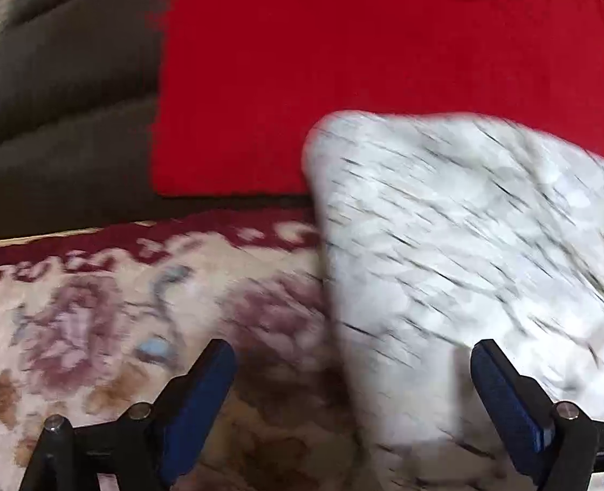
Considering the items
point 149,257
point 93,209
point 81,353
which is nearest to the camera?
point 81,353

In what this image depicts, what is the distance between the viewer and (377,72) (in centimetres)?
36.8

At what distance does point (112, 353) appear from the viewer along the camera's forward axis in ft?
0.689

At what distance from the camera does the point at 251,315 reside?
231 millimetres

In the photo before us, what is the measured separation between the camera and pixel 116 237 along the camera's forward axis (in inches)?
13.12

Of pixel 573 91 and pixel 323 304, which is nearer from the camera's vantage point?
pixel 323 304

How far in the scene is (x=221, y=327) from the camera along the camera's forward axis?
22.1 cm

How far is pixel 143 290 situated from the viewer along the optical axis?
25.6 cm

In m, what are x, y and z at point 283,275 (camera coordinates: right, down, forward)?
(-0.014, 0.024, 0.262)

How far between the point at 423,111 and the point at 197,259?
31.4 centimetres

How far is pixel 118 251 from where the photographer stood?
310mm

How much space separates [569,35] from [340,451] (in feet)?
2.217

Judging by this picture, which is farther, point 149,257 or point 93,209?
point 93,209

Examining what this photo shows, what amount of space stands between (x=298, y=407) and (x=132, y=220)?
30.8 cm

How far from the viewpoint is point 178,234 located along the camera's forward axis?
318 millimetres

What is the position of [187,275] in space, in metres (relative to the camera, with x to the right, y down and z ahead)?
(-0.094, 0.024, 0.260)

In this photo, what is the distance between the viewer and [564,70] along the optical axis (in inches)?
14.16

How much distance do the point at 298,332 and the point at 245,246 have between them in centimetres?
9.9

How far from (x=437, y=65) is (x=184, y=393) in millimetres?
448

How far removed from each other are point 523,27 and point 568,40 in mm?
107

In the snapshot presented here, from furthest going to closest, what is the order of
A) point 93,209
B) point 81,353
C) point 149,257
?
point 93,209, point 149,257, point 81,353

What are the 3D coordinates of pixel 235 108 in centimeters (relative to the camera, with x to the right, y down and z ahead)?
(-7.9, -15.4, 35.3)

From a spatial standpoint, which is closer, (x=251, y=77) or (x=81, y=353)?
(x=81, y=353)
